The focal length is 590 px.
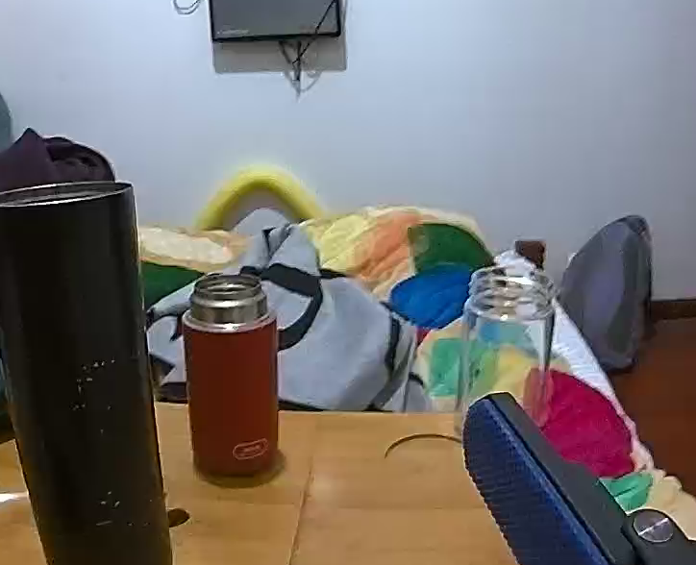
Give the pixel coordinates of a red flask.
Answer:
[231, 375]

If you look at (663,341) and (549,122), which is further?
(663,341)

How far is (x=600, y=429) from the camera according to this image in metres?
0.596

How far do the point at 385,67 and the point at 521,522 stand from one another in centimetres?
182.1

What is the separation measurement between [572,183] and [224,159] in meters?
1.167

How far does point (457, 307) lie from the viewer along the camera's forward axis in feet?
2.978

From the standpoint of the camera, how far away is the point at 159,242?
1.065 metres

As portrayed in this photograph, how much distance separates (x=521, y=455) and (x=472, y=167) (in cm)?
185.5

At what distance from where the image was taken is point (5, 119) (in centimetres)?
171.3

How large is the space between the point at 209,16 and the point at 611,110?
1.363 metres

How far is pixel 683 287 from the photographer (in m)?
2.013

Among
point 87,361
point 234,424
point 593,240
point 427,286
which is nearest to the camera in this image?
point 87,361

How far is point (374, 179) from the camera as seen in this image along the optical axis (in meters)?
1.894

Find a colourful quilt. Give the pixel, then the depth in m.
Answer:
(378,269), 1.048 m

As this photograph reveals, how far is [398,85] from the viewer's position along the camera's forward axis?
1.790 metres

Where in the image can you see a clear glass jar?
[509, 356]

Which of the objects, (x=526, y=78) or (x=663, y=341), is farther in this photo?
(x=663, y=341)

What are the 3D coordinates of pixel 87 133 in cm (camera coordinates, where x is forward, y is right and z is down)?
(183.1, -87.1, -50.8)

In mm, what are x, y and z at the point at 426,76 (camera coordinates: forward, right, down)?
(1779, 264, -632)

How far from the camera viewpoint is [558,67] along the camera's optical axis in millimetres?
1761
